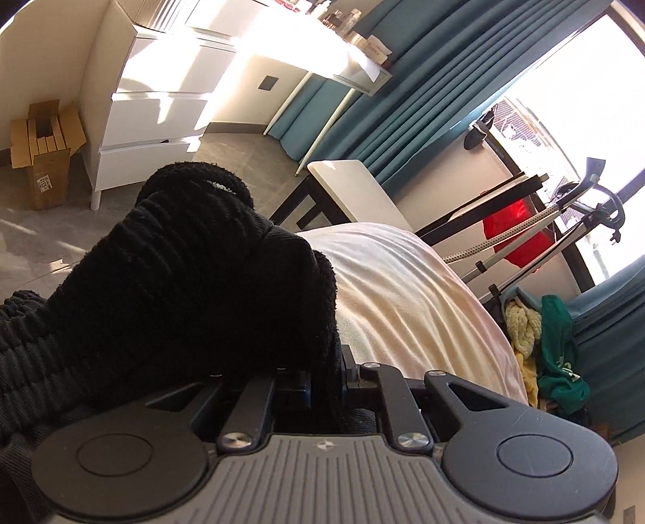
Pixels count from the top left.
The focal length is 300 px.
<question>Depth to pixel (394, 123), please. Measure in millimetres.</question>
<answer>Close to 1392 millimetres.</answer>
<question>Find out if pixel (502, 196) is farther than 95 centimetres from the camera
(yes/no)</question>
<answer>No.</answer>
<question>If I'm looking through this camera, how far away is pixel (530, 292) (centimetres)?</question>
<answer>Roughly 138.4 centimetres from the viewpoint.</answer>
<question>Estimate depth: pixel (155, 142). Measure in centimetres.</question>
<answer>About 75.7 centimetres from the camera.</answer>
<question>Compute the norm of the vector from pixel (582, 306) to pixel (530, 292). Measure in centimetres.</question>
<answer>Roughly 33.0 centimetres.</answer>
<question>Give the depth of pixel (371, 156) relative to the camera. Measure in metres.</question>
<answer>Around 1.519 metres.</answer>
